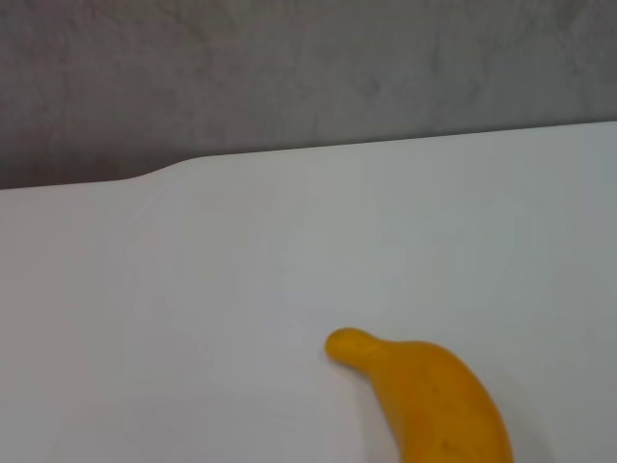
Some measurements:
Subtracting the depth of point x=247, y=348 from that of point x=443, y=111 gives 10 cm.
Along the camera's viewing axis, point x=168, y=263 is 36 cm out.
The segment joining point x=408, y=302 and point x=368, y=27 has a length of 18 cm.
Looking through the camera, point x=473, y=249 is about 35 cm away.
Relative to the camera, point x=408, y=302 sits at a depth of 32 cm.
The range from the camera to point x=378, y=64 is 40 cm.
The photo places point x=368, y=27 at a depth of 39 cm.
